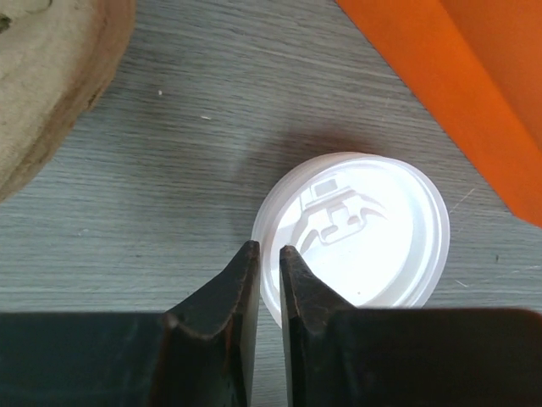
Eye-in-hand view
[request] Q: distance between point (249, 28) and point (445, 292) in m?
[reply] About 0.195 m
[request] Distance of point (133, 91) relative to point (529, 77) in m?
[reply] About 0.147 m
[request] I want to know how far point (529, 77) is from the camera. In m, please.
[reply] About 0.116 m
